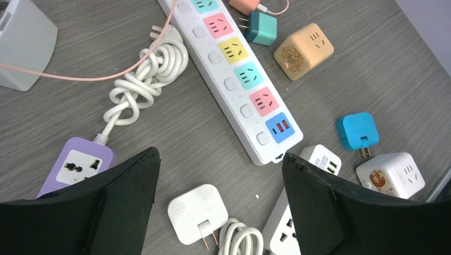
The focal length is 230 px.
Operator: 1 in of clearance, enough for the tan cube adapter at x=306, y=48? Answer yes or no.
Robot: No
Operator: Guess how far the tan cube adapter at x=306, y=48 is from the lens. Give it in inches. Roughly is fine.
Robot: 13 in
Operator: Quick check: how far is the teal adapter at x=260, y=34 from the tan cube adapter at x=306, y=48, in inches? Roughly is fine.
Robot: 3 in
